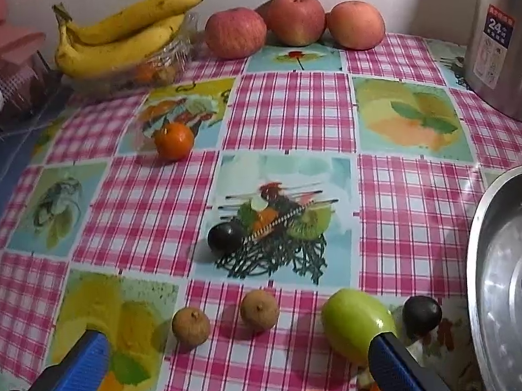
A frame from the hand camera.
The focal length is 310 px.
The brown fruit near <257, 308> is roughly 0.9 inches across.
